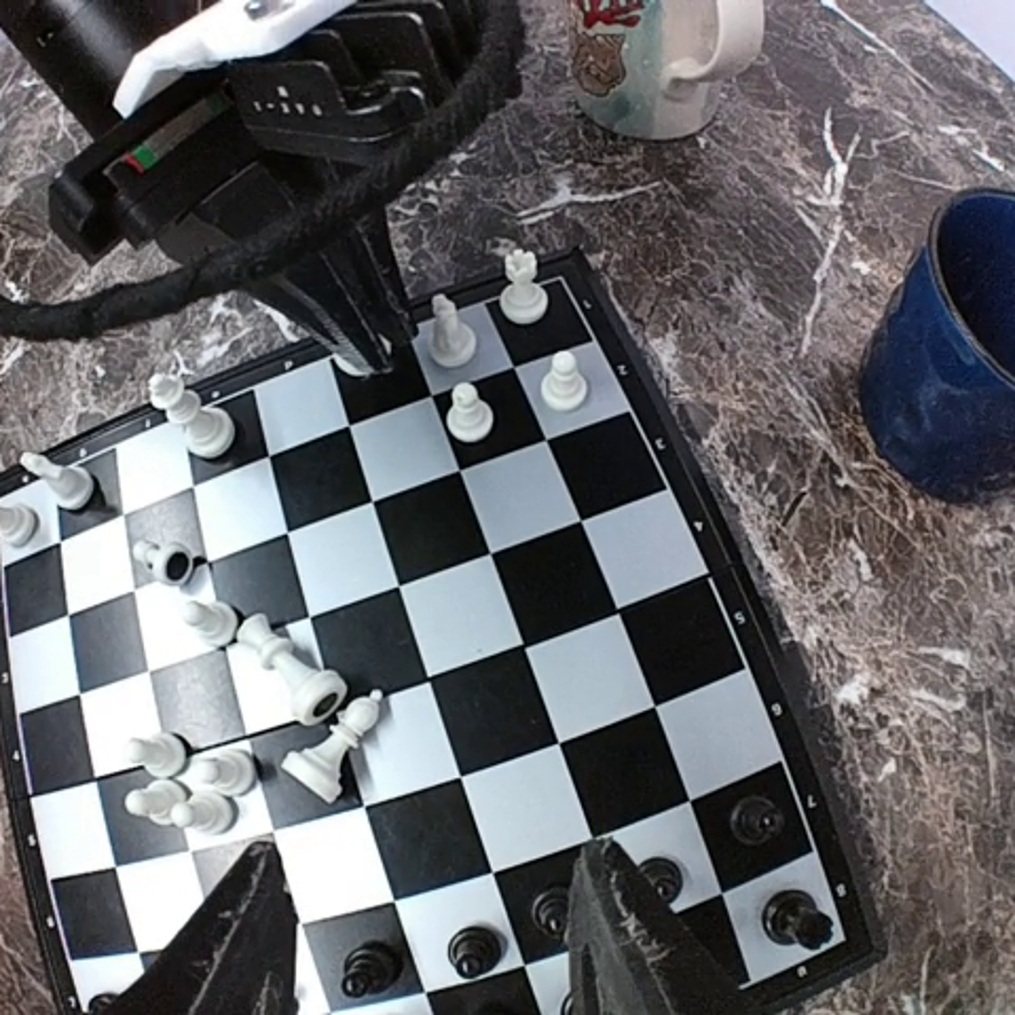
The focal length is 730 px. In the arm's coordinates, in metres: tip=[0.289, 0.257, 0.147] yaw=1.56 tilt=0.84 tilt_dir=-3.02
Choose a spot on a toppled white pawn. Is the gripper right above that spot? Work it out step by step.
Toppled white pawn: pixel (17, 523)
Spot straight below the gripper: (487, 829)
Error right in the image ≈ -0.186 m
Error up in the image ≈ 0.105 m
Image right, in the arm's axes = (cos(yaw), sin(yaw)) = (cos(1.56), sin(1.56)) = (0.011, 1.000)
Image up, in the arm's axes = (-sin(yaw), cos(yaw)) = (-1.000, 0.011)
Move = error right × image right + error up × image up = -0.186 × (0.011, 1.000) + 0.105 × (-1.000, 0.011) = (-0.107, -0.185) m
New position = tip + move = (0.289, 0.257) + (-0.107, -0.185) = (0.182, 0.072) m
Length of the move = √((-0.107)² + (-0.185)²) = 0.214 m
Lined up (within 0.02 m)? 0.214 ≥ 0.02, so no
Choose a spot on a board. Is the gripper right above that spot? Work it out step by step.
Board: pixel (540, 591)
Spot straight below the gripper: (487, 829)
Error right in the image ≈ 0.017 m
Error up in the image ≈ 0.074 m
Image right, in the arm's axes = (cos(yaw), sin(yaw)) = (cos(1.56), sin(1.56)) = (0.011, 1.000)
Image up, in the arm's axes = (-sin(yaw), cos(yaw)) = (-1.000, 0.011)
Move = error right × image right + error up × image up = 0.017 × (0.011, 1.000) + 0.074 × (-1.000, 0.011) = (-0.074, 0.018) m
New position = tip + move = (0.289, 0.257) + (-0.074, 0.018) = (0.215, 0.275) m
Length of the move = √((-0.074)² + 0.018²) = 0.076 m
Lined up (within 0.02 m)? 0.076 ≥ 0.02, so no
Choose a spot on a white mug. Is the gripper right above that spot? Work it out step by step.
White mug: pixel (652, 62)
Spot straight below the gripper: (487, 829)
Error right in the image ≈ 0.085 m
Error up in the image ≈ 0.292 m
Image right, in the arm's axes = (cos(yaw), sin(yaw)) = (cos(1.56), sin(1.56)) = (0.011, 1.000)
Image up, in the arm's axes = (-sin(yaw), cos(yaw)) = (-1.000, 0.011)
Move = error right × image right + error up × image up = 0.085 × (0.011, 1.000) + 0.292 × (-1.000, 0.011) = (-0.291, 0.088) m
New position = tip + move = (0.289, 0.257) + (-0.291, 0.088) = (-0.002, 0.345) m
Length of the move = √((-0.291)² + 0.088²) = 0.304 m
Lined up (within 0.02 m)? 0.304 ≥ 0.02, so no
